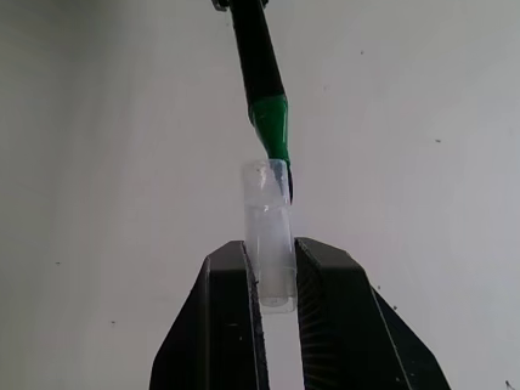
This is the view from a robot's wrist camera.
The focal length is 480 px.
Can you tell how far the cap at [266, 233] is from the camera (centimeters)? Digits only.
Answer:
9.7
how long is the cap at [266, 233] actually, not in the image
(Unit: centimeters) Digits only.
Answer:
3.3
